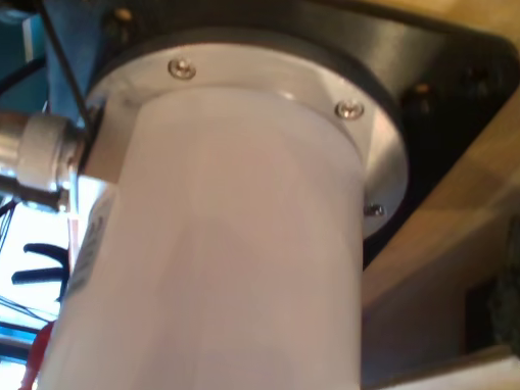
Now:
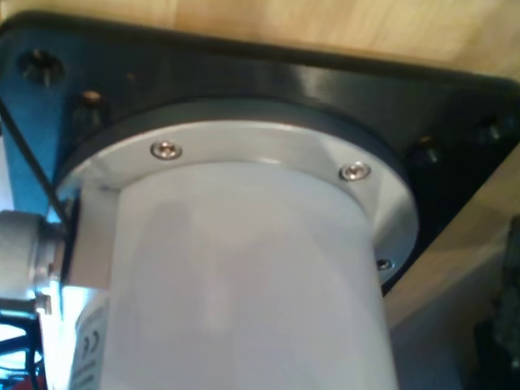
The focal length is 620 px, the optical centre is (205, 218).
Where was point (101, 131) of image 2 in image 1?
[129, 47]
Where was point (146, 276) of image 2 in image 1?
[149, 173]
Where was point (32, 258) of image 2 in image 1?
[56, 153]
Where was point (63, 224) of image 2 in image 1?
[86, 127]
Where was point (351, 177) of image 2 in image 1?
[346, 114]
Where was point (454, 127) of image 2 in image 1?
[446, 77]
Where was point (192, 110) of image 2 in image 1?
[208, 35]
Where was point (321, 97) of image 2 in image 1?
[325, 34]
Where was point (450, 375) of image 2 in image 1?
[446, 346]
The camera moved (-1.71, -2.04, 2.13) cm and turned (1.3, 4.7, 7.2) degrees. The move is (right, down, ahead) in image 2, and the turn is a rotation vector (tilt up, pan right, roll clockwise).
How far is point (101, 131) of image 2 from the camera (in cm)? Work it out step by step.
In image 1: (129, 47)
Lens distortion: small
With the camera's turn undone = (129, 47) rotated by (-1.3, -4.7, -7.2) degrees = (57, 74)
Disparity in y = 74 - 131 = -57 px
Pixels from centre = 74 - 218 = -144 px
Depth = (focal length * move down - pixels from centre * move ahead) / disparity = (620 * (-2.04) - (-144) * 2.13) / (-57) = (-1264.8 - (-306.72)) / (-57) = -958.08 / (-57) = 16.8 cm
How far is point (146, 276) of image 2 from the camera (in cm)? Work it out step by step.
In image 1: (149, 173)
Lens distortion: small
With the camera's turn undone = (149, 173) rotated by (-1.3, -4.7, -7.2) degrees = (93, 197)
Disparity in y = 197 - 276 = -79 px
Pixels from centre = 197 - 218 = -21 px
Depth = (focal length * move down - pixels from centre * move ahead) / disparity = (620 * (-2.04) - (-21) * 2.13) / (-79) = (-1264.8 - (-44.73)) / (-79) = -1220.07 / (-79) = 15.4 cm
